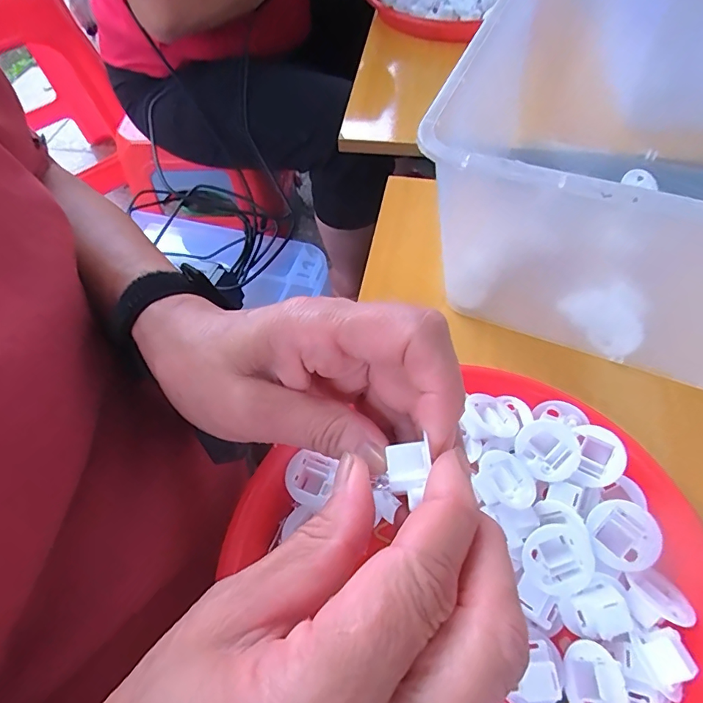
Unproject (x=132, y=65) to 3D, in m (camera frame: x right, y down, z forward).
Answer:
(-0.298, -0.389, 0.639)

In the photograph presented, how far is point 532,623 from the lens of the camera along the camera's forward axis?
232 millimetres

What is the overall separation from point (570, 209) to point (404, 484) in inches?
10.58

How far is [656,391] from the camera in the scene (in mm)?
312

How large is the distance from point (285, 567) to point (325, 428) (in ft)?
0.171

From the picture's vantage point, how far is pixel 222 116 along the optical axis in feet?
2.036

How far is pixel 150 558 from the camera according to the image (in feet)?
0.779

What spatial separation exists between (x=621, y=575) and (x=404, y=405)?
0.158m

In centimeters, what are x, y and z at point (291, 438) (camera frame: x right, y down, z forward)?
(-2.2, 3.2, 17.3)

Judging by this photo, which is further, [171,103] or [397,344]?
[171,103]

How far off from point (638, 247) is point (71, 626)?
0.399m

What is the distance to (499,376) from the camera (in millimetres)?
293

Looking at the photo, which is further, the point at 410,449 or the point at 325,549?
the point at 410,449

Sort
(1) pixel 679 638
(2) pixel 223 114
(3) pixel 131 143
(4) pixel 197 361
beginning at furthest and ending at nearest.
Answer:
(3) pixel 131 143, (2) pixel 223 114, (1) pixel 679 638, (4) pixel 197 361

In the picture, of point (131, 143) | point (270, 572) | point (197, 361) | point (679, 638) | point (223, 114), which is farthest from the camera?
point (131, 143)

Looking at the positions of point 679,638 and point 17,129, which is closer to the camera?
point 679,638

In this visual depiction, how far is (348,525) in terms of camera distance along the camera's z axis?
0.458 ft

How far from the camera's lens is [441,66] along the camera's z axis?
1.823 feet

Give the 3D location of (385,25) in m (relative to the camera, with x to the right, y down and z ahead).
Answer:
(0.043, -0.415, 0.596)

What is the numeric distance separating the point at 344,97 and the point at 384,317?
52.2cm

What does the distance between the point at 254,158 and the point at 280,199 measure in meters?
0.064

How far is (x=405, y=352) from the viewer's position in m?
0.151

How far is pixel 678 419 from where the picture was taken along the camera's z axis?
0.308m
